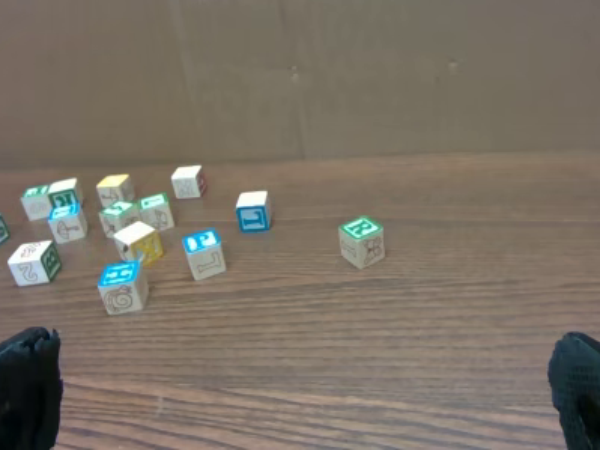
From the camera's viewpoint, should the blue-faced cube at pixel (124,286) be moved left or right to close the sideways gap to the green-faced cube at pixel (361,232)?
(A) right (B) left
A
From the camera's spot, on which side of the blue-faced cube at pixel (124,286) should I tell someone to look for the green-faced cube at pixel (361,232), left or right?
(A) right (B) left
A
